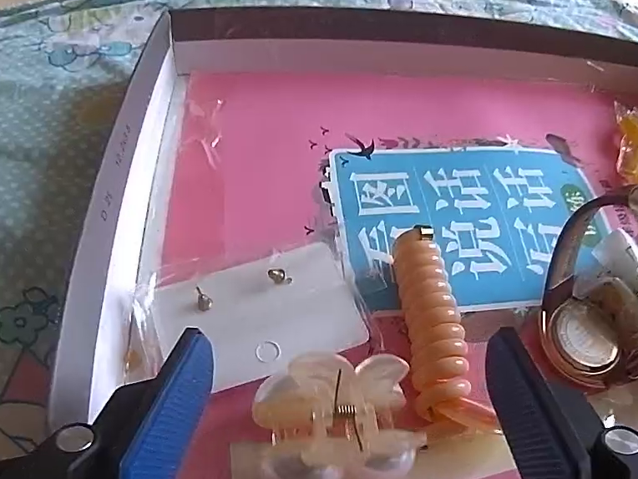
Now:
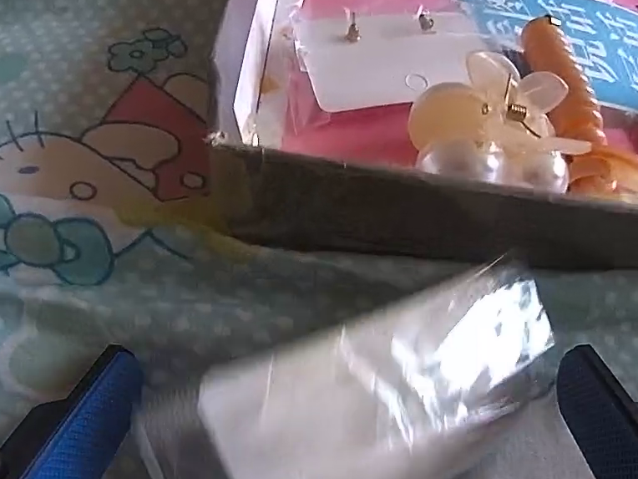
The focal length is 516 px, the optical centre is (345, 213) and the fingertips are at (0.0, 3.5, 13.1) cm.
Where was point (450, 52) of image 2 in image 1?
[303, 309]
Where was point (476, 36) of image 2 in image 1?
[336, 276]
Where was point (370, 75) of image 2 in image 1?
[221, 350]
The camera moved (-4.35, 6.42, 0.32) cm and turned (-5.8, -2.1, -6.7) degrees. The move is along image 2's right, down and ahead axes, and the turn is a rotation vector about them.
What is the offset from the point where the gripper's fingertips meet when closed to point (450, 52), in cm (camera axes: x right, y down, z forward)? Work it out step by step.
Same point in image 1: (303, 309)
Lens distortion: small
With the camera's turn undone = (303, 309) rotated by (5.8, 2.1, 6.7) degrees = (315, 251)
Disparity in y = 251 - 52 = 199 px
Pixels from centre = 251 - 213 = 38 px
Depth = (focal length * move down - pixels from centre * move ahead) / disparity = (516 * 6.42 - 38 * 0.32) / 199 = (3312.72 - 12.16) / 199 = 3300.56 / 199 = 16.6 cm
Right of the camera ≈ 3.6 cm
Down from the camera ≈ -5.4 cm
Offset = (right, down, depth) - fingertips = (3.6, -5.4, 16.6) - (0.0, 3.5, 13.1) = (3.6, -8.9, 3.5) cm
Between the fingers? no
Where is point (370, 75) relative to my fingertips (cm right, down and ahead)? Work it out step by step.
Same point in image 1: (221, 350)
Lens distortion: small
With the camera's turn undone = (221, 350) rotated by (5.8, 2.1, 6.7) degrees = (231, 281)
Disparity in y = 281 - 75 = 206 px
Pixels from centre = 281 - 213 = 68 px
Depth = (focal length * move down - pixels from centre * move ahead) / disparity = (516 * 6.42 - 68 * 0.32) / 206 = (3312.72 - 21.76) / 206 = 3290.96 / 206 = 16.0 cm
Right of the camera = (x - centre x) * depth / focal length = (370 - 345) * 16.0 / 516 = 0.8 cm
Down from the camera = (y - centre y) * depth / focal length = (75 - 213) * 16.0 / 516 = -4.3 cm
Offset = (right, down, depth) - fingertips = (0.8, -4.3, 16.0) - (0.0, 3.5, 13.1) = (0.8, -7.8, 2.9) cm
Between the fingers? no
